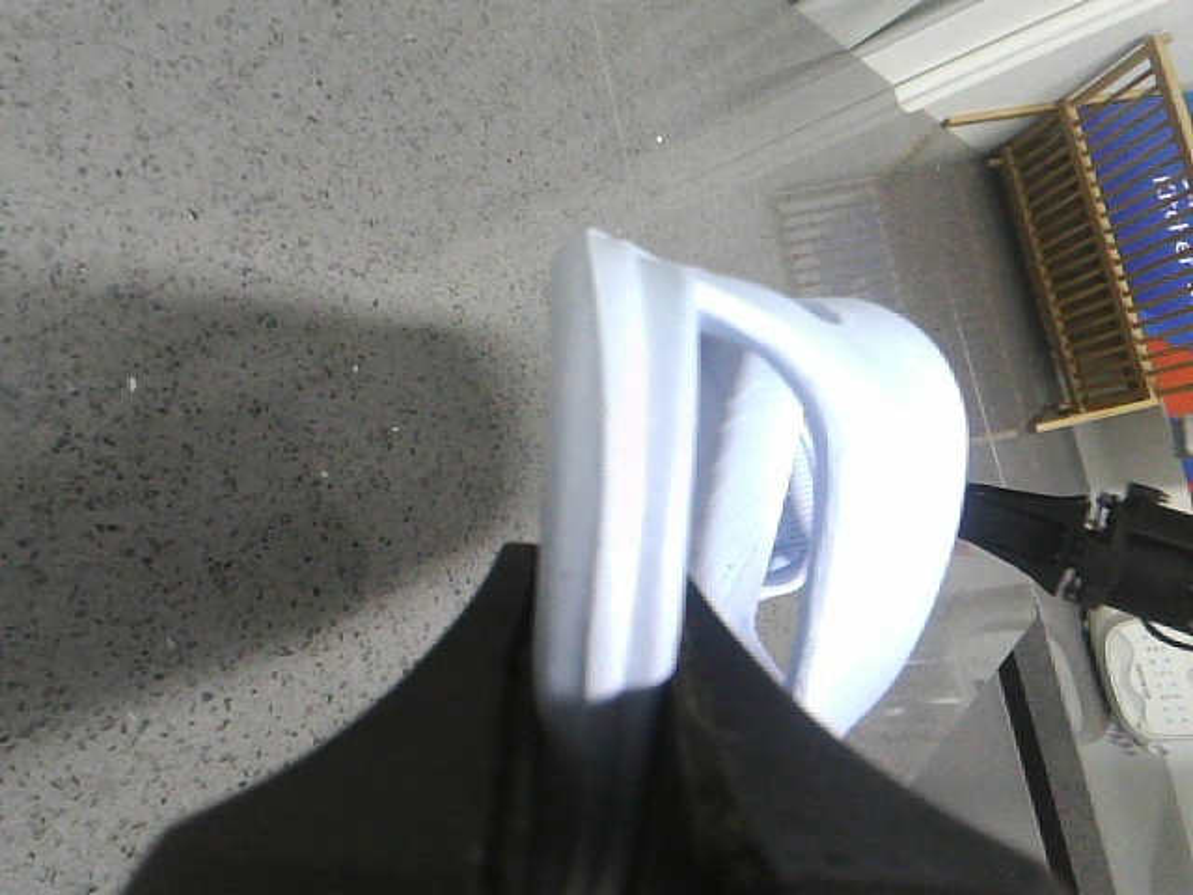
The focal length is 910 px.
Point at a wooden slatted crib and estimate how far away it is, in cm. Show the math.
Position in the image: (1100, 224)
Edge pixels: (1064, 99), (1149, 405)
Apparent span = sqrt((1149 - 1064)^2 + (405 - 99)^2) = 318 px
Physical span: about 45.6 cm
Distance = focal length * physical span / apparent span = 910 * 45.6 / 318 = 130.5 cm
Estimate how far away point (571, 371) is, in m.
0.10
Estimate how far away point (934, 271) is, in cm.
104.0
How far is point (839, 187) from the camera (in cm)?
83.1
